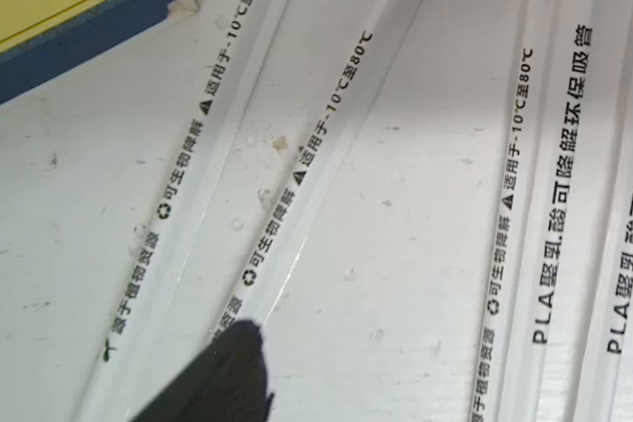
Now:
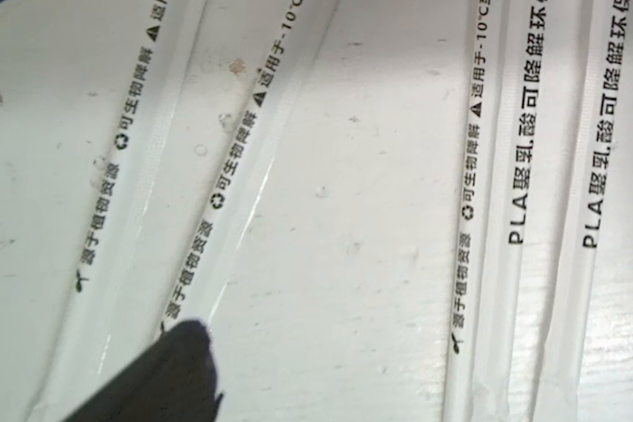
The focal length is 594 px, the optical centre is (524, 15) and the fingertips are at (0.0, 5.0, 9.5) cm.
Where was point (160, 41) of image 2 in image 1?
[211, 115]
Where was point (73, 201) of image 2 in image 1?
[111, 267]
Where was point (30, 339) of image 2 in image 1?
[52, 407]
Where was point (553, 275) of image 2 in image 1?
[575, 379]
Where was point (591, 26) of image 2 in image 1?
[624, 124]
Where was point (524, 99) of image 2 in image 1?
[555, 194]
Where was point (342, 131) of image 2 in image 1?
[375, 214]
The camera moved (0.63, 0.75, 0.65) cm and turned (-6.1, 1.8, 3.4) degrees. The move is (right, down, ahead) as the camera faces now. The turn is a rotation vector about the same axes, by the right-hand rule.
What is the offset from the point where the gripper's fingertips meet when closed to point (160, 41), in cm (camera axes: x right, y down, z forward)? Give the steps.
Same point in image 1: (211, 115)
Lens distortion: small
With the camera's turn undone = (211, 115) rotated by (6.1, -1.8, -3.4) degrees = (196, 71)
Disparity in x = 196 - 160 = 36 px
Pixels from centre = 196 - 524 = -328 px
Depth = (focal length * move right - pixels from centre * move ahead) / disparity = (594 * 0.63 - (-328) * 0.65) / 36 = (374.22 - (-213.2)) / 36 = 587.42 / 36 = 16.3 cm
Right of the camera = (x - centre x) * depth / focal length = (160 - 524) * 16.3 / 594 = -10.0 cm
Down from the camera = (y - centre y) * depth / focal length = (41 - 15) * 16.3 / 594 = 0.7 cm
From the fingertips = (right, down, depth) - fingertips = (-10.0, 0.7, 16.3) - (0.0, 5.0, 9.5) = (-10.0, -4.3, 6.8) cm
Between the fingers? no
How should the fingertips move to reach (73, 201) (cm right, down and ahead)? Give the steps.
Same point in image 1: (111, 267)
Lens distortion: small
With the camera's turn undone = (111, 267) rotated by (6.1, -1.8, -3.4) degrees = (114, 224)
Disparity in x = 114 - 73 = 41 px
Pixels from centre = 114 - 524 = -410 px
Depth = (focal length * move right - pixels from centre * move ahead) / disparity = (594 * 0.63 - (-410) * 0.65) / 41 = (374.22 - (-266.5)) / 41 = 640.72 / 41 = 15.6 cm
Right of the camera ≈ -11.9 cm
Down from the camera ≈ 4.6 cm
From the fingertips = (right, down, depth) - fingertips = (-11.9, 4.6, 15.6) - (0.0, 5.0, 9.5) = (-11.9, -0.4, 6.1) cm
Between the fingers? no
